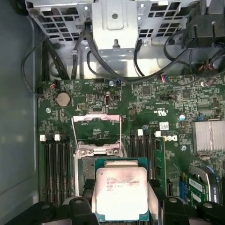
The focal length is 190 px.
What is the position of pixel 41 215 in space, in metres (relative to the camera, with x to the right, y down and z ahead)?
(-0.037, 0.054, 0.095)

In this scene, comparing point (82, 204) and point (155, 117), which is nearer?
point (82, 204)

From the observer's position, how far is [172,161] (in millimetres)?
266

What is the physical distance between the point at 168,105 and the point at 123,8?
144 millimetres

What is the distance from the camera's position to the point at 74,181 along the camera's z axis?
26.5 cm

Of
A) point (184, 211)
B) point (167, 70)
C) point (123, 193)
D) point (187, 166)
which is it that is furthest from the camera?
point (167, 70)

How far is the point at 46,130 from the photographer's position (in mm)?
272

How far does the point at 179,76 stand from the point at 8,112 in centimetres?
23.2

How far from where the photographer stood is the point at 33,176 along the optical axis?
0.26 metres

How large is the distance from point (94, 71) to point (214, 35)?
166 mm

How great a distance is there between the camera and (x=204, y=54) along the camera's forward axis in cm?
28.2

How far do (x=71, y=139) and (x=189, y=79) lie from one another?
0.19 metres

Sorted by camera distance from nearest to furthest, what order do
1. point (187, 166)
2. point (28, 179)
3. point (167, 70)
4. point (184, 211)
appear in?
point (184, 211) → point (28, 179) → point (187, 166) → point (167, 70)

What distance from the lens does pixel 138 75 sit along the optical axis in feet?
0.95

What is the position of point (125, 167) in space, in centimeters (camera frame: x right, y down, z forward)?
(1.1, 4.7, 15.7)

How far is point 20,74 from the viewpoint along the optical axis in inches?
9.21

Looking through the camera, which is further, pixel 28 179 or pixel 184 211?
pixel 28 179

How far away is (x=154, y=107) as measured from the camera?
0.27 m

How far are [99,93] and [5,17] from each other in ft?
0.48

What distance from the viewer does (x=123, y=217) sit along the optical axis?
0.498 feet

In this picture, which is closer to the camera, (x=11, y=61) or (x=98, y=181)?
(x=98, y=181)

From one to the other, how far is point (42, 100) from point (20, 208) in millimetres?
144

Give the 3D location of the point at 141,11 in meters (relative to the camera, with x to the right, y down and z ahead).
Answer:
(0.034, -0.120, 0.219)
